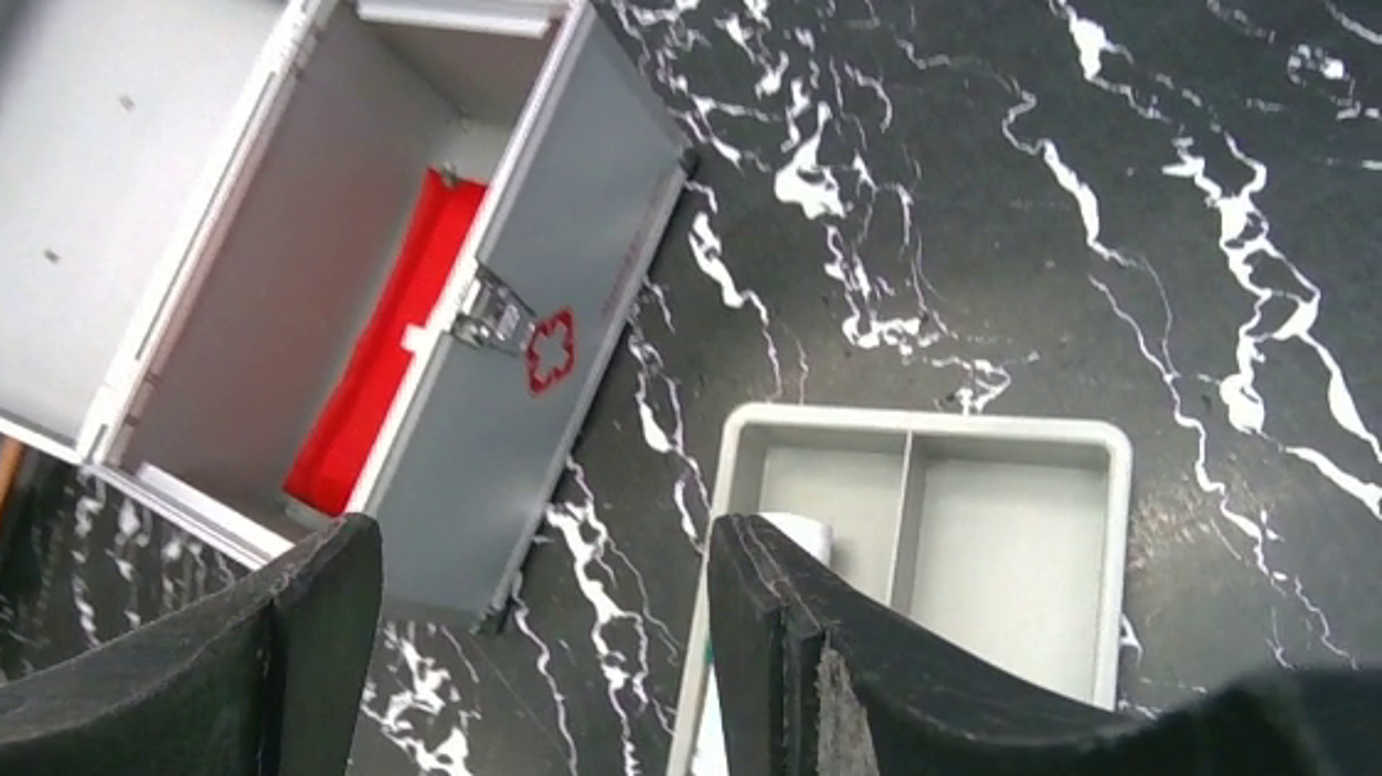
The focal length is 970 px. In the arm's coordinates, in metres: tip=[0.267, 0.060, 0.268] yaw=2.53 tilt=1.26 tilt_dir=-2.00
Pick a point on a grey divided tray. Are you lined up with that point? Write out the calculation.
Grey divided tray: pixel (979, 525)
Going straight down, the gripper lands at: (897, 661)
Offset right in the picture ≈ 0.035 m
Offset up in the picture ≈ 0.048 m
Picture right, in the arm's axes = (cos(yaw), sin(yaw)) = (cos(2.53), sin(2.53)) = (-0.819, 0.574)
Picture up, in the arm's axes = (-sin(yaw), cos(yaw)) = (-0.574, -0.819)
Move = offset right * picture right + offset up * picture up = 0.035 * (-0.819, 0.574) + 0.048 * (-0.574, -0.819) = (-0.056, -0.019) m
Goal = tip + move = (0.267, 0.060) + (-0.056, -0.019) = (0.211, 0.041) m
Distance to move = sqrt((-0.056)^2 + (-0.019)^2) = 0.059 m
Lined up (within 0.02 m)? 0.059 >= 0.02, so no
